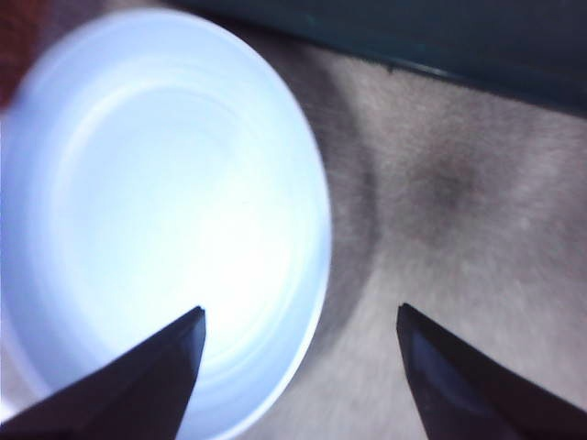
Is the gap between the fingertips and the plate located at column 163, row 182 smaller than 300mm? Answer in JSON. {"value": true}
